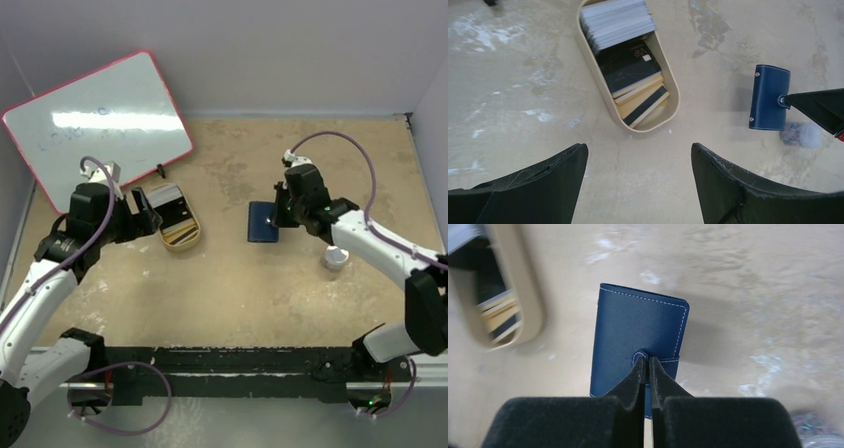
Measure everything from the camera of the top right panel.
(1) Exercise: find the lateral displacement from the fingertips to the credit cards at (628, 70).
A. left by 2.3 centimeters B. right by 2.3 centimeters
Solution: A
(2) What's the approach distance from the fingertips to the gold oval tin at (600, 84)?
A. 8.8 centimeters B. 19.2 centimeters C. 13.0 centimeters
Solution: C
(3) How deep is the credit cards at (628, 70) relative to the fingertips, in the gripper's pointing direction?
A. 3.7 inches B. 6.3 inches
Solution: B
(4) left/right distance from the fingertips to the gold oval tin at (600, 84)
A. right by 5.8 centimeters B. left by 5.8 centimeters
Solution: B
